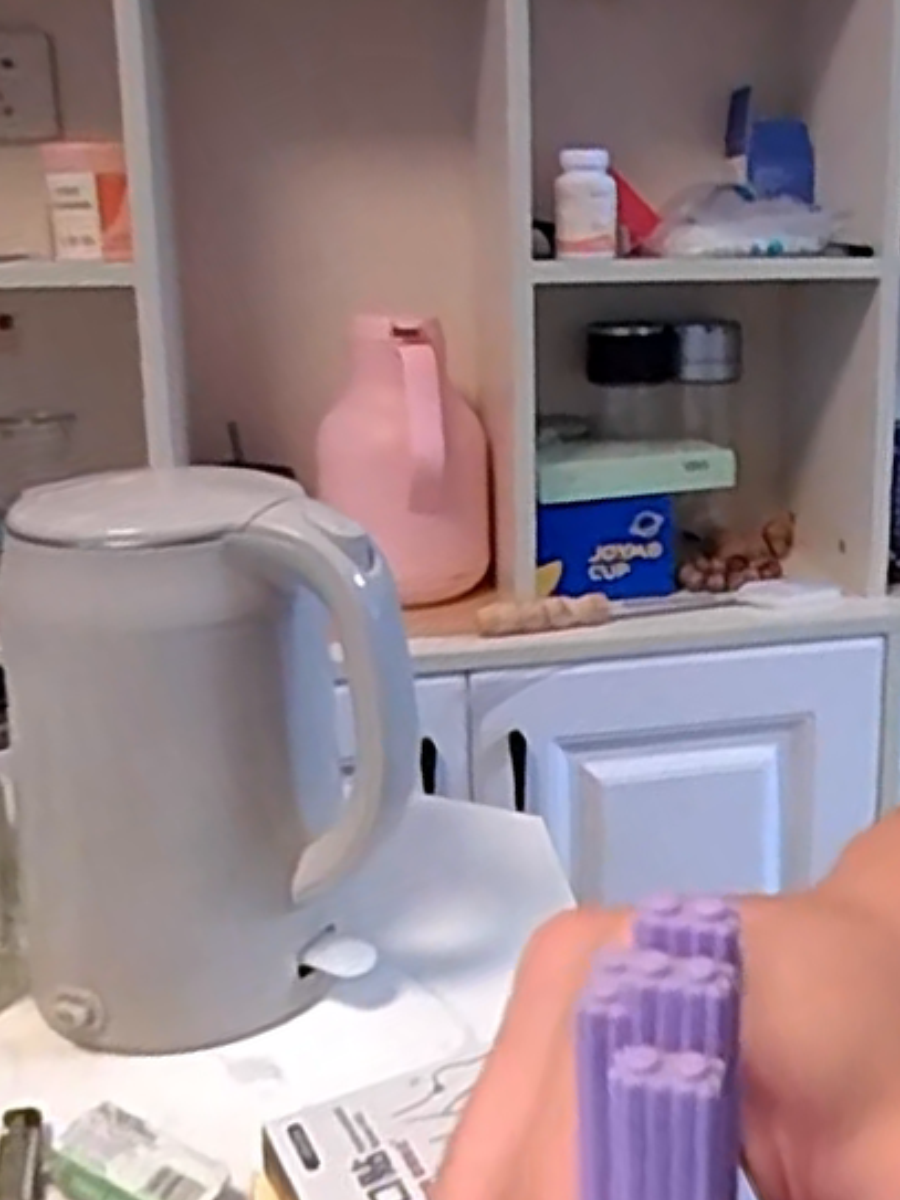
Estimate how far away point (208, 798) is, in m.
0.539
